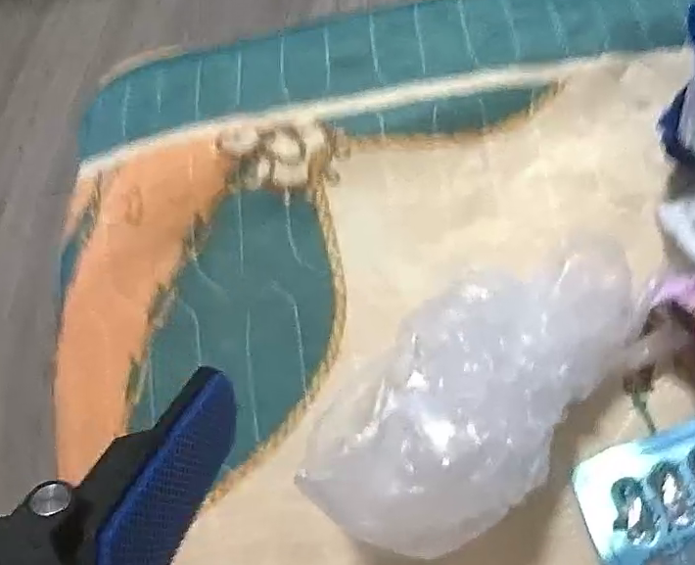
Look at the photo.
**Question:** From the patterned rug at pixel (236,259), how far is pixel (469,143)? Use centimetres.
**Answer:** 9.7 centimetres.

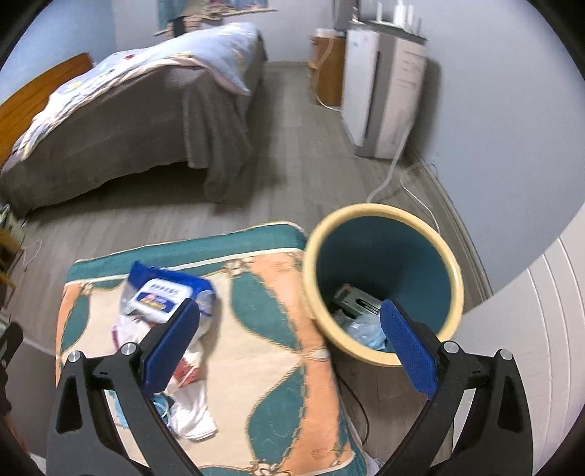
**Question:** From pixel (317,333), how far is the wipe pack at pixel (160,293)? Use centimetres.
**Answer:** 22.3 centimetres.

